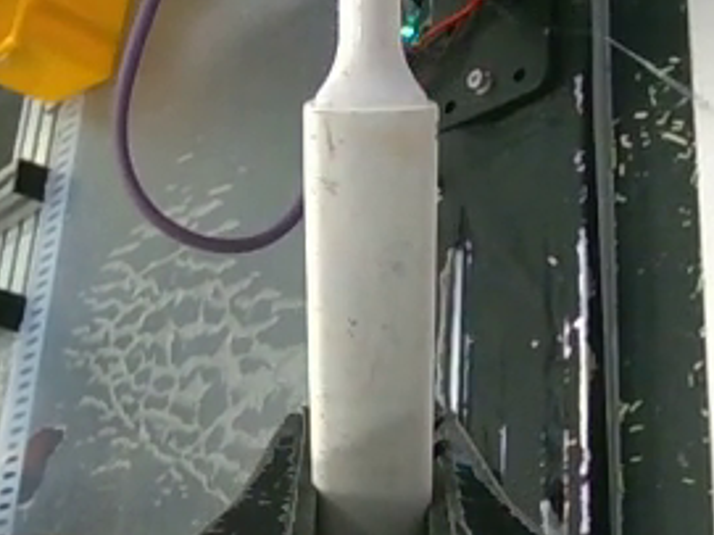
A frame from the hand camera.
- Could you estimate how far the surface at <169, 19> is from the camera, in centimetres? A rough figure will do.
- 74 cm
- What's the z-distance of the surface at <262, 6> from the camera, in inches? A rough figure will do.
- 25 in
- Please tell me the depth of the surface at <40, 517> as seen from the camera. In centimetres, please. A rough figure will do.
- 66 cm
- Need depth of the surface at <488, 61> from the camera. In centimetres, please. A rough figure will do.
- 45 cm
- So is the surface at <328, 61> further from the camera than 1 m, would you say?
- no
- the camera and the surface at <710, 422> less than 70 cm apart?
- yes
